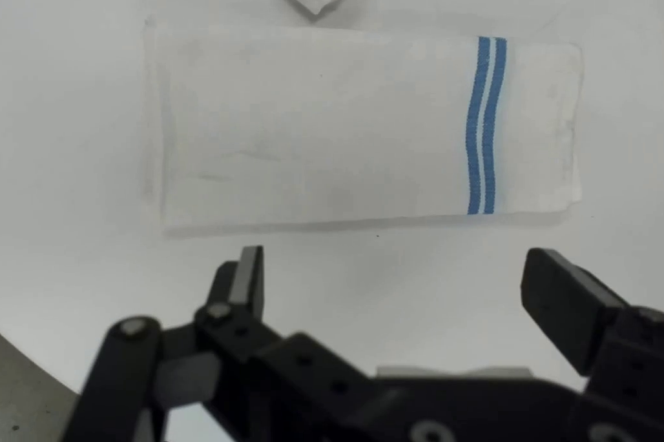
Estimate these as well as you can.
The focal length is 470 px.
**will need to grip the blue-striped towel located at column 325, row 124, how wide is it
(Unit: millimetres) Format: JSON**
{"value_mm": 136}

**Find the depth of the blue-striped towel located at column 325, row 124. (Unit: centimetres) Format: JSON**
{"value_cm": 34.7}

